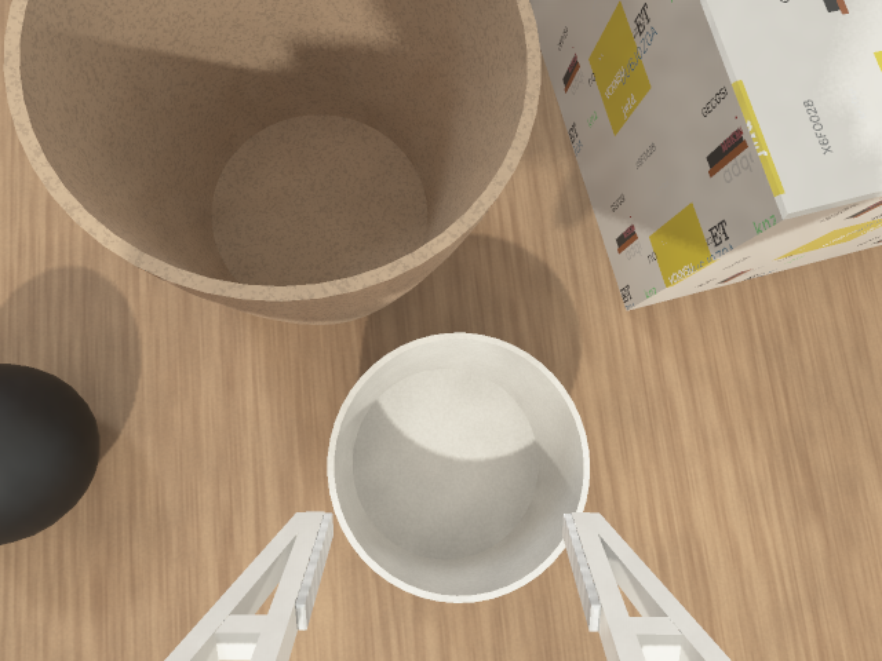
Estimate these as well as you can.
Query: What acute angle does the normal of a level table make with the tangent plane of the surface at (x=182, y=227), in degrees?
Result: 10
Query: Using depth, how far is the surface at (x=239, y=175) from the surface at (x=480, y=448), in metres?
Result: 0.11
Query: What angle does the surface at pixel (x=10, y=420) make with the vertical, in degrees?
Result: 54
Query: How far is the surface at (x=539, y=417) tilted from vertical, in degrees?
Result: 7
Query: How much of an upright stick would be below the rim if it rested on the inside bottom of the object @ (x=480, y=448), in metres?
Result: 0.03
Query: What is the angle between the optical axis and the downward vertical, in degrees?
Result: 12
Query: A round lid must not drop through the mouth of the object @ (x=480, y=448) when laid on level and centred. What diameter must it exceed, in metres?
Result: 0.06
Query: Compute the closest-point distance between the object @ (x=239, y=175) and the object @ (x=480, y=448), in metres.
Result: 0.01
